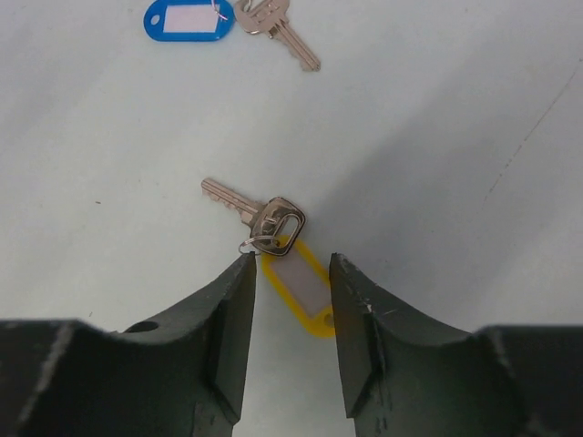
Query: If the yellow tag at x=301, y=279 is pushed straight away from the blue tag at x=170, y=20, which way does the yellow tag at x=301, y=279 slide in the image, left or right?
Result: right
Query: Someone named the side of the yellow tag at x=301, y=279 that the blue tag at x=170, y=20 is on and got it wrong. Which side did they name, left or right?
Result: right
